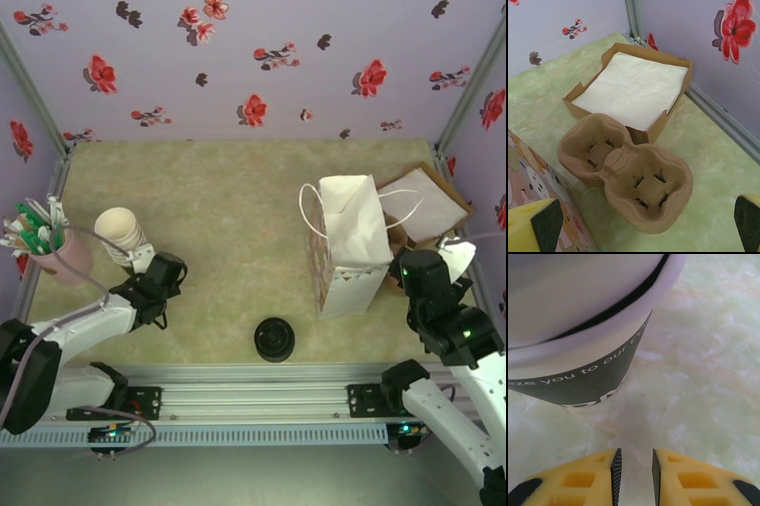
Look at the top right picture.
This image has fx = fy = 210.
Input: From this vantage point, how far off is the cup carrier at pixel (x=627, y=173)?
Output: approximately 294 millimeters
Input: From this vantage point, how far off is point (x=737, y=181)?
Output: approximately 325 millimeters
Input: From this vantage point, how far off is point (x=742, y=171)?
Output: approximately 333 millimeters
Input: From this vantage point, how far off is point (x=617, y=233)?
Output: approximately 312 millimeters
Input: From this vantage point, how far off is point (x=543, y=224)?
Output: approximately 81 millimeters
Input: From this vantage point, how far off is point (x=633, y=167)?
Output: approximately 301 millimeters
